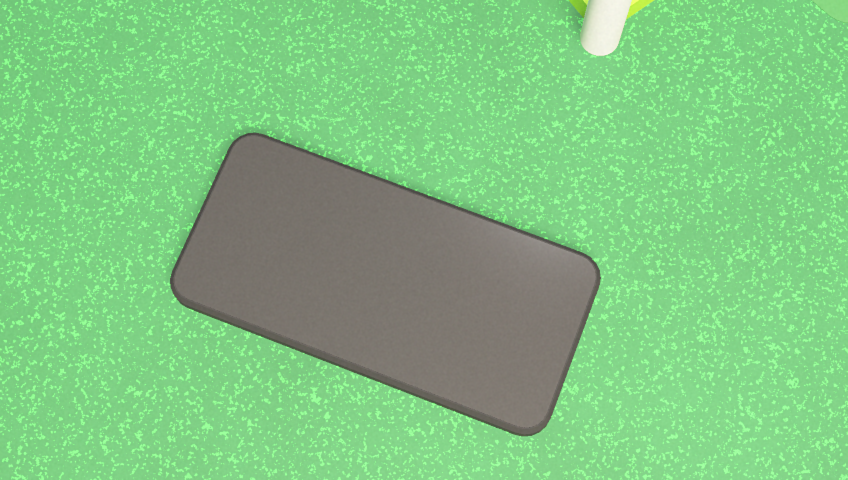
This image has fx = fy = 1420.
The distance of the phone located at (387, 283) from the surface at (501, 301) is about 1.6 inches.
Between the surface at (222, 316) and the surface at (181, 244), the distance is 1.3 inches.
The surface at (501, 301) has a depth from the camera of 19.8 inches.
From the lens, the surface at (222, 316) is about 19.8 inches away.
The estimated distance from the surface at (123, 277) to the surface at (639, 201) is 7.5 inches.
